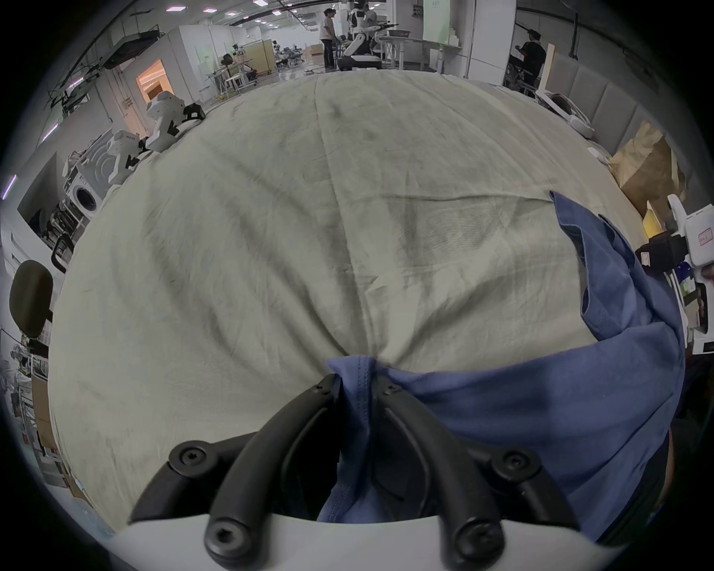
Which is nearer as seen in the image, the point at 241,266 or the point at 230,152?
the point at 241,266

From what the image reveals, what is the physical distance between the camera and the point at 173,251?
0.436 feet

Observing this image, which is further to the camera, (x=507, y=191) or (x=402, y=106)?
(x=402, y=106)

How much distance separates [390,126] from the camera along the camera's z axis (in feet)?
0.64

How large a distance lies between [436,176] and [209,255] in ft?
0.60

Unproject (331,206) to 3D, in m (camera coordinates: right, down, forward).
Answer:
(-0.017, -0.055, 0.139)

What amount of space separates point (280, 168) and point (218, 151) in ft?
0.50

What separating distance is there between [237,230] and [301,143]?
0.12 m

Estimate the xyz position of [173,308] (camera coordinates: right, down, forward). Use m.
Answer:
(-0.128, 0.015, 0.110)

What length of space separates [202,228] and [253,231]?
0.06 metres

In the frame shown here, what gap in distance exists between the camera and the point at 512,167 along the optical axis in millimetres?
160

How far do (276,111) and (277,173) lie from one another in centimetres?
23.0

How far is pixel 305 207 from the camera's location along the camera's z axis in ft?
0.46

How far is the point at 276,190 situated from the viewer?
5.89 inches

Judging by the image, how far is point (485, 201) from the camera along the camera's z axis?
13.7cm

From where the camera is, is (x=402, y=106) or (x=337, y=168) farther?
(x=402, y=106)

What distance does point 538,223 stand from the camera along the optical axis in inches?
5.07

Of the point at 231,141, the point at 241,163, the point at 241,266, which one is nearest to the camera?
the point at 241,266

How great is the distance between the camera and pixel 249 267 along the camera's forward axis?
0.12 meters

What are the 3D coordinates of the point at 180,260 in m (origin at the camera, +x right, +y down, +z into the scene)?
(-0.138, -0.021, 0.128)

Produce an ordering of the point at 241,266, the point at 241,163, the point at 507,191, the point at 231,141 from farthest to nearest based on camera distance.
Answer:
the point at 231,141 → the point at 241,163 → the point at 507,191 → the point at 241,266

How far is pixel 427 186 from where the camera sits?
0.14 meters
